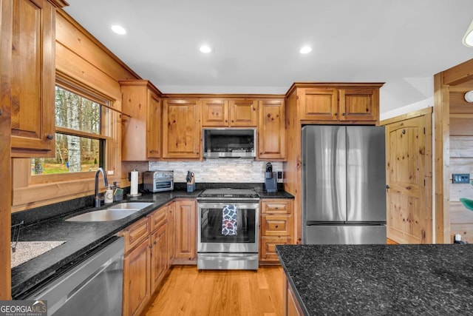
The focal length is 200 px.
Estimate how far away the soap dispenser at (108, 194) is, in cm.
203.7
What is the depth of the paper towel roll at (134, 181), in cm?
252.3
